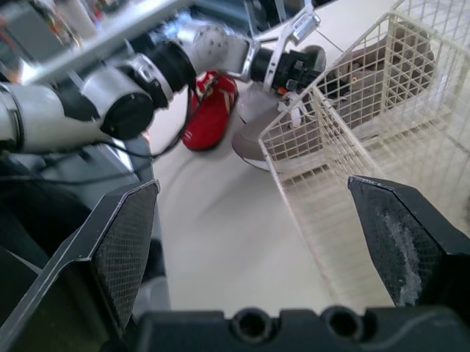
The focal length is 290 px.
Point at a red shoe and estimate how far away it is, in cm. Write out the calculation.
Position in the image: (206, 128)
Edges: (190, 106), (229, 120)
Size in the image = sqrt((229 - 190)^2 + (120 - 106)^2) = 41 px
Physical size ≈ 6.4 cm
Distance = focal length * physical size / size in the image = 290 * 6.4 / 41 = 45.3 cm
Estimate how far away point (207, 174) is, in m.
0.439
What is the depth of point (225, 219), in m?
0.379
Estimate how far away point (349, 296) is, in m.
0.281
